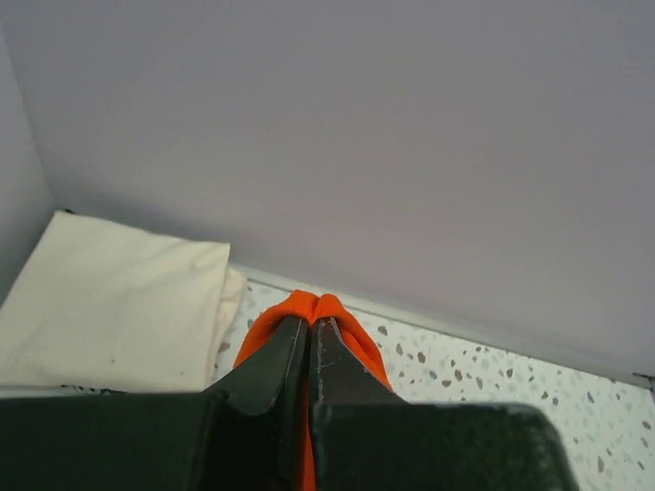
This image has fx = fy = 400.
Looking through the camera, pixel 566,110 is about 38.8 centimetres away.
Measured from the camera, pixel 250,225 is 57.8 centimetres away.
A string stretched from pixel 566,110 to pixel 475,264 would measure 25.6 centimetres.
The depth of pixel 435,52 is 35.9 centimetres.
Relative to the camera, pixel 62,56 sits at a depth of 40.6 centimetres.
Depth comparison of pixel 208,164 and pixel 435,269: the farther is pixel 435,269.
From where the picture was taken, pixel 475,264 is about 58.8 centimetres away.
